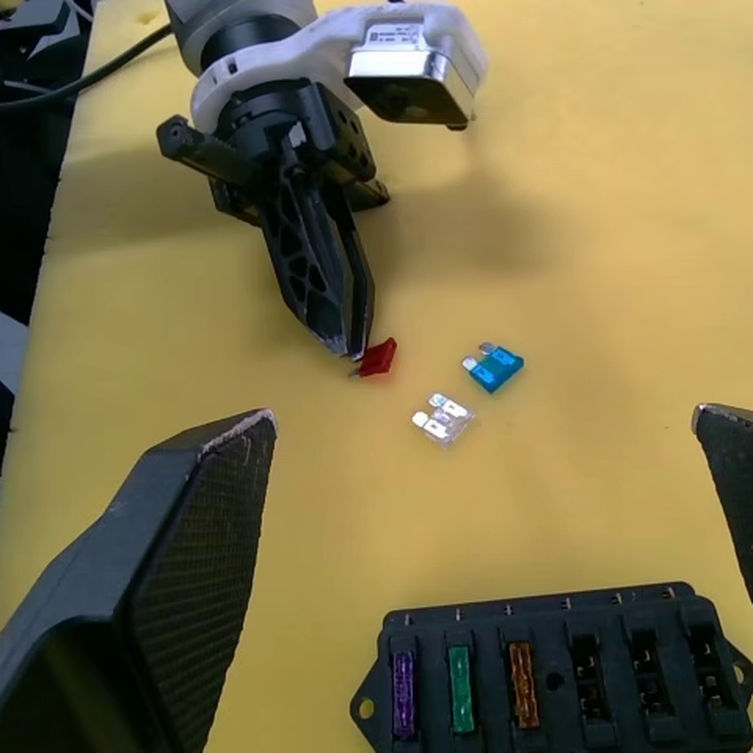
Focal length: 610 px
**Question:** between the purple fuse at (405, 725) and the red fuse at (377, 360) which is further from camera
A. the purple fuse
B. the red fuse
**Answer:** B.

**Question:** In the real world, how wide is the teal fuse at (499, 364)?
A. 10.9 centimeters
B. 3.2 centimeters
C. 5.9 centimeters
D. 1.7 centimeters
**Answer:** D.

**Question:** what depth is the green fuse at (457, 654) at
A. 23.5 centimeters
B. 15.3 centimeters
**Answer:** B.

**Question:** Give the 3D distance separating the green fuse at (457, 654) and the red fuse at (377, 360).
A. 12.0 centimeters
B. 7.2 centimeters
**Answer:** A.

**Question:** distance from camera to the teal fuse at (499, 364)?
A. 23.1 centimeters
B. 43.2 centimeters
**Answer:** A.

